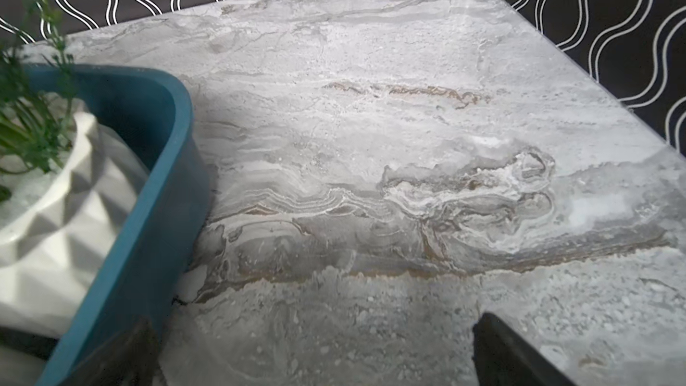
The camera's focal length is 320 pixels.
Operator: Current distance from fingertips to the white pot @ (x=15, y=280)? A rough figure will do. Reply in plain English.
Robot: My estimate: 5 in.
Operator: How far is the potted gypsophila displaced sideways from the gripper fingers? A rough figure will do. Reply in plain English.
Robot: 5 in to the left, approximately.
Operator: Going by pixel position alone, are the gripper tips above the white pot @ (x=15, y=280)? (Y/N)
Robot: N.
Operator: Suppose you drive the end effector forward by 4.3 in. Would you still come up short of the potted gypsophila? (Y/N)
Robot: N
